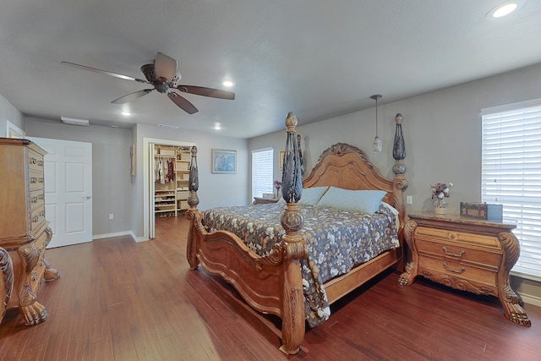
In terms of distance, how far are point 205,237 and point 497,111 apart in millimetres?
3622

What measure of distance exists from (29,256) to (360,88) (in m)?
3.81

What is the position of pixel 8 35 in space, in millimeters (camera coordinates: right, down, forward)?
(-1980, -1091, 1709)

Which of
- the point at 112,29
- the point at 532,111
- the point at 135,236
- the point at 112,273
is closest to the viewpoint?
the point at 112,29

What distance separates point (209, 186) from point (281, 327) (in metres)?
4.37

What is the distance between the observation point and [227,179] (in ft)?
19.9

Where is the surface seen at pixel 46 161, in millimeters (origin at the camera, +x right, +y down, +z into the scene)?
(-3948, -343, 4000)

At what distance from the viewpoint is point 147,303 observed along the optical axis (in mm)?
2307

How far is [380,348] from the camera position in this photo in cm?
168

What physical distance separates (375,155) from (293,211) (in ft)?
8.38

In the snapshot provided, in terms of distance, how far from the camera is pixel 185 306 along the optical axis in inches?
88.5

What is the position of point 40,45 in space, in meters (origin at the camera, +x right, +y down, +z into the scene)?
(-1.87, -1.10, 1.84)

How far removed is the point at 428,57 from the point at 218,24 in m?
1.88

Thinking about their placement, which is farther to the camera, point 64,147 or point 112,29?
point 64,147

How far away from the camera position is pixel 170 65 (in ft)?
6.31

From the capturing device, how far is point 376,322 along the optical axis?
6.54 ft

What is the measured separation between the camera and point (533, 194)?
89.2 inches

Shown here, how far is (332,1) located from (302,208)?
249 centimetres

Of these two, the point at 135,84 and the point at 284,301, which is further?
the point at 135,84

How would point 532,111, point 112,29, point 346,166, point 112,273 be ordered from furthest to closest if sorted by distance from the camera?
1. point 346,166
2. point 112,273
3. point 532,111
4. point 112,29

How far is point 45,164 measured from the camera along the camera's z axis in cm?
395

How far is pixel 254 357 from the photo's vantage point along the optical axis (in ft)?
5.28

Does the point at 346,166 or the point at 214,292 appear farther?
the point at 346,166
